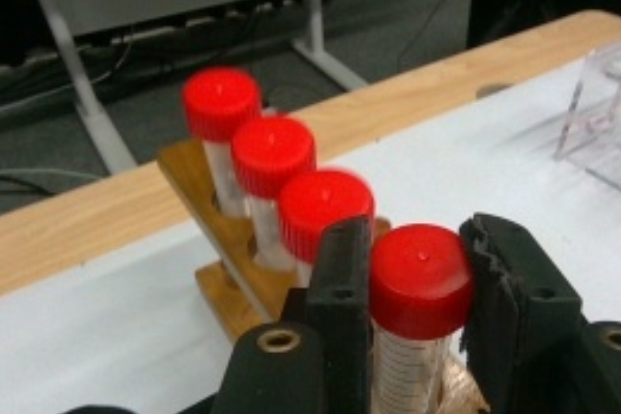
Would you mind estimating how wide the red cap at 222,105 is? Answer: approximately 0.8 inches
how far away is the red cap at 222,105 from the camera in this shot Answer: approximately 5.5 inches
